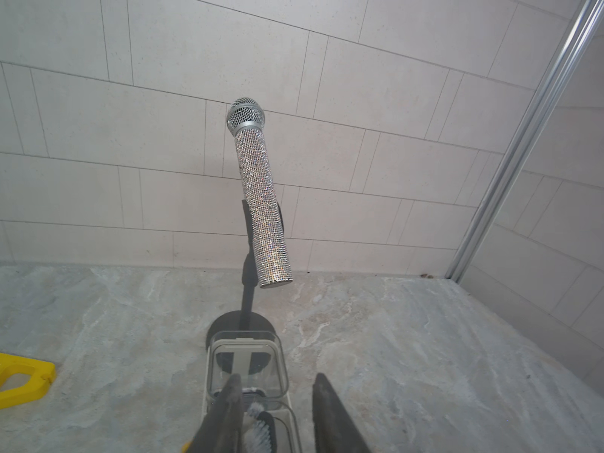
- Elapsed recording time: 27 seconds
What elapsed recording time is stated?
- The stated elapsed recording time is 27 seconds.
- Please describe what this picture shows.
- A sparkling microphone is held upright on a dark stand before a pale tiled wall, with a clear container in front of it and gripper fingers at the lower edge.
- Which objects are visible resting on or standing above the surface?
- Microphone, clear container, yellow object
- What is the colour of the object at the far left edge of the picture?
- Yellow
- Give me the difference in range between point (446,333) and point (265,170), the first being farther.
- 22.7 centimetres
